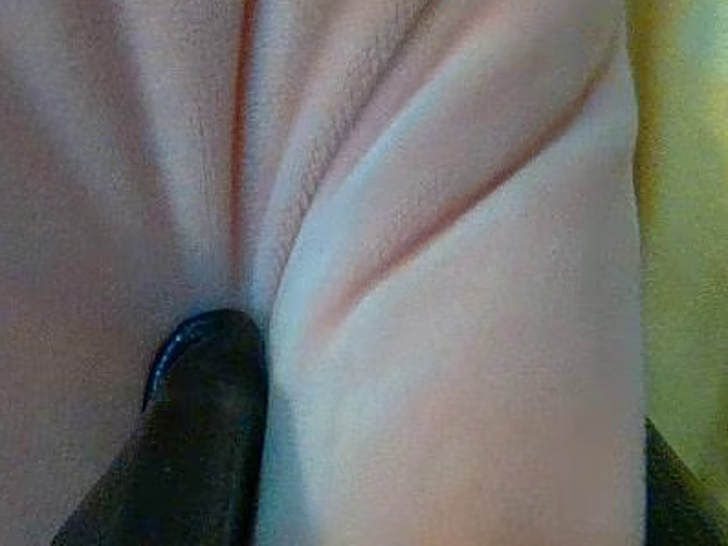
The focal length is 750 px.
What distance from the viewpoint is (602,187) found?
0.258 feet

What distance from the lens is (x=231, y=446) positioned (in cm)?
7.4

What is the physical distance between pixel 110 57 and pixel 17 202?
2.0 centimetres

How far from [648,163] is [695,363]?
0.093 ft

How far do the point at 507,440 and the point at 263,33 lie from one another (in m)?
0.050

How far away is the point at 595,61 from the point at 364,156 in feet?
0.092

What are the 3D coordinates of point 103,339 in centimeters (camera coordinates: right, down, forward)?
(-3.3, 0.8, 9.1)

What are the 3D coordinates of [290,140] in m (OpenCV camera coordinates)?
(-0.008, -0.015, 0.085)

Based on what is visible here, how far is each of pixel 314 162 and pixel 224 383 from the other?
0.027 meters

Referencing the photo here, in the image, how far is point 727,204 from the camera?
9.9 cm

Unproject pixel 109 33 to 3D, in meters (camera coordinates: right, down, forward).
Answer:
(-0.027, -0.026, 0.079)

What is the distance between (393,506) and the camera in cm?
6.4

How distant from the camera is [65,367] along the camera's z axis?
88mm

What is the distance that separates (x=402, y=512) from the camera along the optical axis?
0.063 meters

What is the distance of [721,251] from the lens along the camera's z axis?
10.0cm

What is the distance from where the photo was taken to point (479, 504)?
0.203 ft

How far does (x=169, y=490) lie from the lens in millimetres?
66
